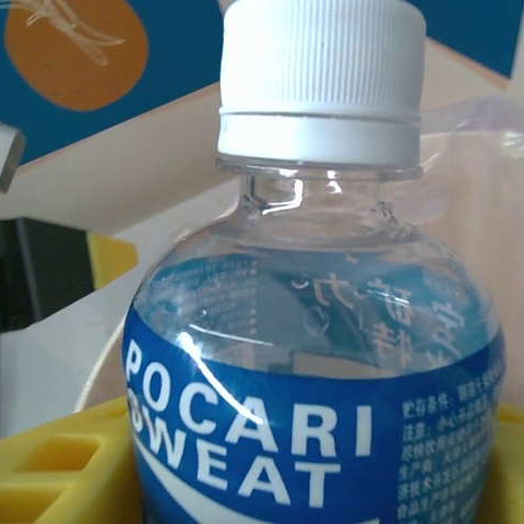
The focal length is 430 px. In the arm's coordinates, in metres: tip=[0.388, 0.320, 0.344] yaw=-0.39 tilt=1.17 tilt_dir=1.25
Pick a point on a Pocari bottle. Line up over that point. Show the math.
Pocari bottle: at (313, 372)
Spot straight below the gripper: (311, 415)
Offset right in the picture ≈ 0.007 m
Offset up in the picture ≈ -0.009 m (measured in the arm's xy plane; from this camera angle, the point appears above the landing spot)
Picture right, in the arm's axes = (cos(yaw), sin(yaw)) = (cos(-0.39), sin(-0.39)) = (0.925, -0.380)
Picture up, in the arm's axes = (-sin(yaw), cos(yaw)) = (0.380, 0.925)
Move = offset right × picture right + offset up × picture up = 0.007 × (0.925, -0.380) + (-0.009) × (0.380, 0.925) = (0.003, -0.011) m
Target = tip + move = (0.388, 0.320) + (0.003, -0.011) = (0.391, 0.309) m
Length of the move = √(0.003² + (-0.011)²) = 0.011 m
Already lined up (within 0.02 m)? 0.011 < 0.02, so yes
